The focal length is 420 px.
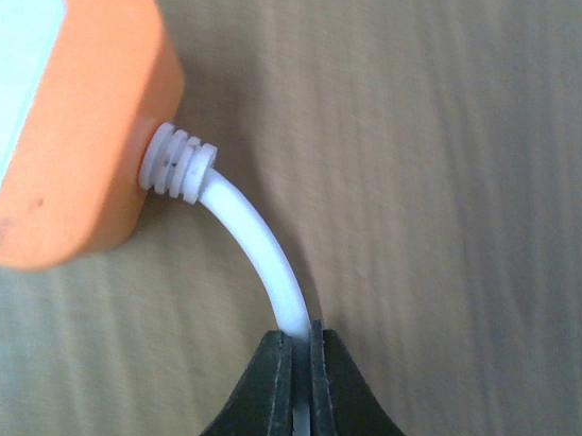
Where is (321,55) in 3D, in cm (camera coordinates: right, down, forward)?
(0.7, -3.9, 9.8)

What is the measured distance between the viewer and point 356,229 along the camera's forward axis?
0.101m

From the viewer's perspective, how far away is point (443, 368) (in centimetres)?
10.6

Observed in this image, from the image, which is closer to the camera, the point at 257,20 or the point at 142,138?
the point at 142,138

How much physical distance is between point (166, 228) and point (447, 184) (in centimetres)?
6.9

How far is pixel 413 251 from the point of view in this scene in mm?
104

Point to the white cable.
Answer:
(261, 257)

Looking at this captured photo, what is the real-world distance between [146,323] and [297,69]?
0.068 meters

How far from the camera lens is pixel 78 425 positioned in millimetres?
91

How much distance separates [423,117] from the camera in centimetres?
10.3

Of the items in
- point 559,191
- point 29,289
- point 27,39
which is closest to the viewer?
point 27,39

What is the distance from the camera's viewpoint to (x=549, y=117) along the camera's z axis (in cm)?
10.9

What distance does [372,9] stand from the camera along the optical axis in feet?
0.329

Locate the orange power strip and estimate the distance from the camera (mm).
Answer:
(43, 115), 56 mm

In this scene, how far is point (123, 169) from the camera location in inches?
2.53

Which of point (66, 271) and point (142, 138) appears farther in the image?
point (66, 271)

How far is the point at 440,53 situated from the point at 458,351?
76 mm

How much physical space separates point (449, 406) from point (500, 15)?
0.103 meters

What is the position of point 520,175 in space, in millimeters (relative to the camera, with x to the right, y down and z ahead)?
(61, -11, 108)
